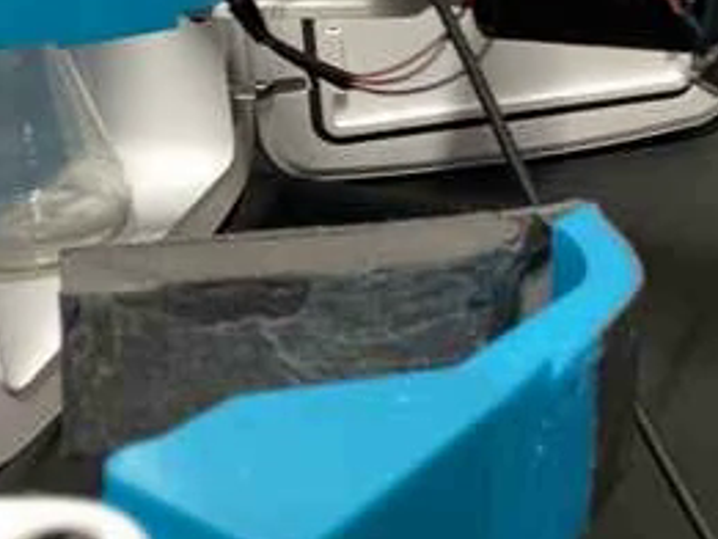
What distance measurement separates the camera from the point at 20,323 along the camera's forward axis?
0.489 meters

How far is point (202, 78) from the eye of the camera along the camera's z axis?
1.958 ft

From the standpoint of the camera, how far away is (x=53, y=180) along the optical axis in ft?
1.936

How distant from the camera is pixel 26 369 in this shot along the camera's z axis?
461mm

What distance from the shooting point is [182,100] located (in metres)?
0.606

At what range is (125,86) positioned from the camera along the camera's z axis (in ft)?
2.012

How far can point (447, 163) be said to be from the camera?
2.098ft

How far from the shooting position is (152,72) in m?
0.604

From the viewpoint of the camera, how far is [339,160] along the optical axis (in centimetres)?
63.0

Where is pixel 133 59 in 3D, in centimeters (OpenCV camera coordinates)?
(-11.1, -10.4, 60.4)

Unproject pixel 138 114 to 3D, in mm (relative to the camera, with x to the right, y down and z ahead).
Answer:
(-110, -78, 619)
